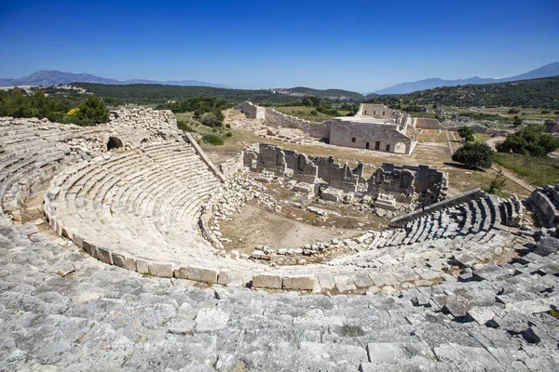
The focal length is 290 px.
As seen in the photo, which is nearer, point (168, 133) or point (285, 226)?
point (285, 226)

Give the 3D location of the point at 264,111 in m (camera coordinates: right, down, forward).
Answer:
(-2.54, -12.38, 48.53)

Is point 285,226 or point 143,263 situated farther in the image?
point 285,226

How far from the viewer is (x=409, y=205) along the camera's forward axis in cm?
1808

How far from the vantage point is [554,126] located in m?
48.2

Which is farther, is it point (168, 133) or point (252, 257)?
point (168, 133)

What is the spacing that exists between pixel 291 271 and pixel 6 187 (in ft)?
32.5

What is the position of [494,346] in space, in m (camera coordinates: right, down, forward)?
(3.09, 2.31, 4.23)

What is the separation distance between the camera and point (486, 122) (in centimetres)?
6375

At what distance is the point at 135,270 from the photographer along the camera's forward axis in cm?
707

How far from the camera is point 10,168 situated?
448 inches

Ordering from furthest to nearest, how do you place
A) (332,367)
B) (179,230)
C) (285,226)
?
(285,226)
(179,230)
(332,367)

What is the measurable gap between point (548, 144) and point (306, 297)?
1581 inches

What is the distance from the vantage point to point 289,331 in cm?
471

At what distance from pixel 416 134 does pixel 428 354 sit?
1628 inches

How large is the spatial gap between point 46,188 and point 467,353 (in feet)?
45.4

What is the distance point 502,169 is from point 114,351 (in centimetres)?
3159

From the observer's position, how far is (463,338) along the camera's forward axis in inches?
176

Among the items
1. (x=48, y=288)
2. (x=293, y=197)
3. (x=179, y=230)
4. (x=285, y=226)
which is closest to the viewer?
(x=48, y=288)

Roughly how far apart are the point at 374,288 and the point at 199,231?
8.91 meters

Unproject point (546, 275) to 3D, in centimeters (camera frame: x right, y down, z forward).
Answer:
(632, 213, 696)

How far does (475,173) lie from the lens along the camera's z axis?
25.1 m

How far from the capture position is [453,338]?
14.7 feet
